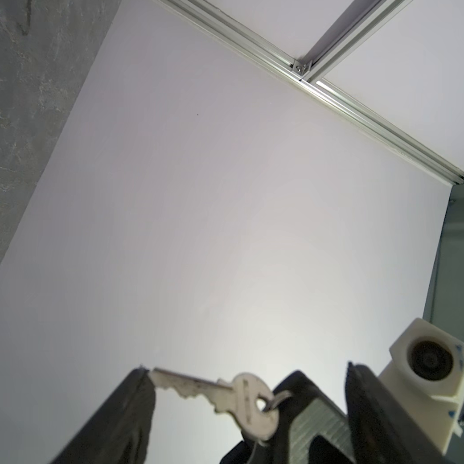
> What's the distance between the gripper's fingertips and the small silver key at (251, 419)?
0.4 in
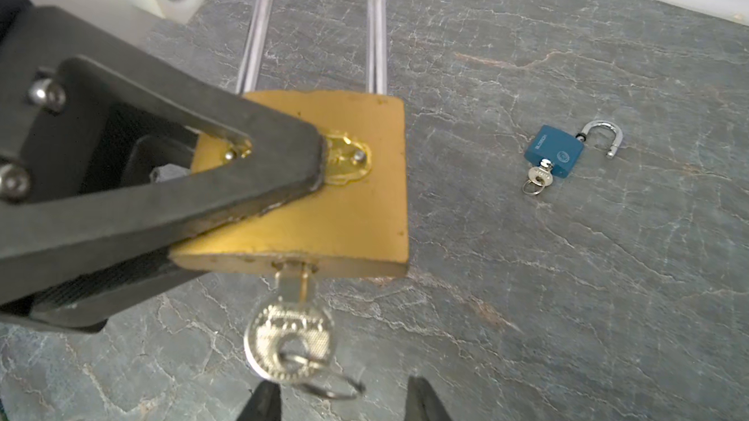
> What's the distance between the gripper's fingertips and the brass padlock at (341, 230)?
1.6 in
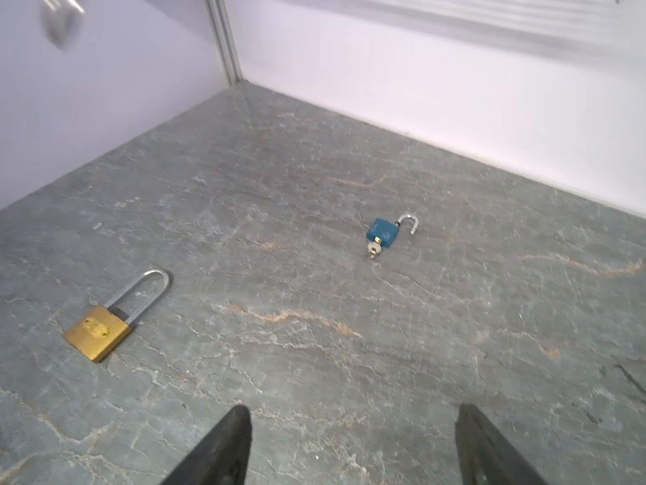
> What's the distance between the gripper's fingertips and the brass padlock at (95, 335)?
14.8 in
